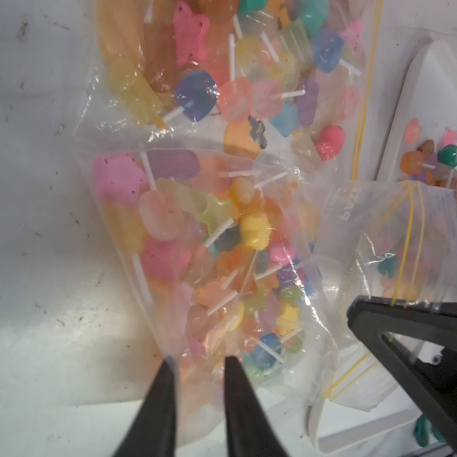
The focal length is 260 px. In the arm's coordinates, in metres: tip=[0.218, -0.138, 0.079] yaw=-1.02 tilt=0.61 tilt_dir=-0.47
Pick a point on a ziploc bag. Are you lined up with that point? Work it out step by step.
Ziploc bag: at (201, 213)
Spot straight below the gripper: (151, 303)
Error right in the picture ≈ 0.021 m
Error up in the picture ≈ 0.049 m
Picture right, in the arm's axes = (cos(yaw), sin(yaw)) = (cos(-1.02), sin(-1.02)) = (0.523, -0.852)
Picture up, in the arm's axes = (-sin(yaw), cos(yaw)) = (0.852, 0.523)
Move = error right · picture right + error up · picture up = 0.021 · (0.523, -0.852) + 0.049 · (0.852, 0.523) = (0.053, 0.008) m
Target = tip + move = (0.218, -0.138) + (0.053, 0.008) = (0.271, -0.130) m
Length of the move = √(0.053² + 0.008²) = 0.054 m
Lined up (within 0.02 m)? 0.054 ≥ 0.02, so no
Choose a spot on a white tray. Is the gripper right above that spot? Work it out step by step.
White tray: at (440, 99)
Spot straight below the gripper: (151, 303)
Error right in the picture ≈ 0.312 m
Error up in the picture ≈ 0.142 m
Picture right, in the arm's axes = (cos(yaw), sin(yaw)) = (cos(-1.02), sin(-1.02)) = (0.523, -0.852)
Picture up, in the arm's axes = (-sin(yaw), cos(yaw)) = (0.852, 0.523)
Move = error right · picture right + error up · picture up = 0.312 · (0.523, -0.852) + 0.142 · (0.852, 0.523) = (0.284, -0.192) m
Target = tip + move = (0.218, -0.138) + (0.284, -0.192) = (0.502, -0.330) m
Length of the move = √(0.284² + (-0.192)²) = 0.343 m
Lined up (within 0.02 m)? 0.343 ≥ 0.02, so no
